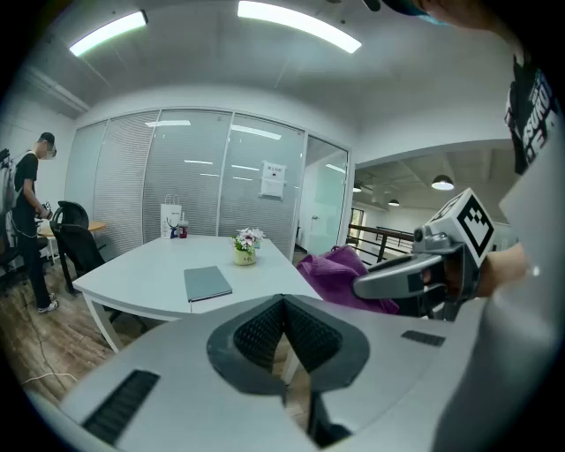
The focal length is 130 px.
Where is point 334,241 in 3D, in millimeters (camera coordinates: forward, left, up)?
(2272, -938, -256)

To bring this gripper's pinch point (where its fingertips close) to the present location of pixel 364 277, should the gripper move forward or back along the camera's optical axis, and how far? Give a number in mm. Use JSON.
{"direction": "forward", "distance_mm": 21}

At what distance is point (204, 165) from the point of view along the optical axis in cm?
149.8

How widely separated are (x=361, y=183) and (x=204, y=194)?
4.228 meters

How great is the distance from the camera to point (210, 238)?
1103 mm

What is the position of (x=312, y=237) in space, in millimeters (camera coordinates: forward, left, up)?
(2300, -554, -191)

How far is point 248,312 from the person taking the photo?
7.6cm

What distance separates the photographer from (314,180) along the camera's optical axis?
211.7 cm

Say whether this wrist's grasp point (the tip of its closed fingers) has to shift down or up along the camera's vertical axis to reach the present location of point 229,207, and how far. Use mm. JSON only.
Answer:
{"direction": "up", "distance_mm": 307}

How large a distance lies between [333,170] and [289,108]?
1.298 m

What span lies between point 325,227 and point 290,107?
212.3 centimetres

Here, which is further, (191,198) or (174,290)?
(191,198)

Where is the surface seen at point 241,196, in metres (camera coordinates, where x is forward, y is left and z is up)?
(1.699, 0.530, 0.408)

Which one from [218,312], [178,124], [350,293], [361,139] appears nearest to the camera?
[218,312]

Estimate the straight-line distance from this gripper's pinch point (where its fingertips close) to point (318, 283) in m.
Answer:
0.055

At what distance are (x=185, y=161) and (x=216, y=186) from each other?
1.830 feet

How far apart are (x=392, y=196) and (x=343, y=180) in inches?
89.39

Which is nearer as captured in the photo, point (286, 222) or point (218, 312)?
point (218, 312)

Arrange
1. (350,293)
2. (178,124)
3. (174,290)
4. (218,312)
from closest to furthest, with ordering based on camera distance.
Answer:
(218,312), (350,293), (174,290), (178,124)

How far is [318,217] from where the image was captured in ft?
7.356

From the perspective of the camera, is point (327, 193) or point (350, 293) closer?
point (350, 293)

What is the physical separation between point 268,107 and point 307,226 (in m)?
2.014

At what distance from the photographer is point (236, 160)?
161.1cm

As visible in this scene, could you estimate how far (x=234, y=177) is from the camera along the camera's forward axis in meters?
1.638

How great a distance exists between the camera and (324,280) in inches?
5.77

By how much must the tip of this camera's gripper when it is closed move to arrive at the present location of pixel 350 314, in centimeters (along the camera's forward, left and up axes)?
(-4.5, -3.3, 0.1)

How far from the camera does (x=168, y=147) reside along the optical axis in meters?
1.303
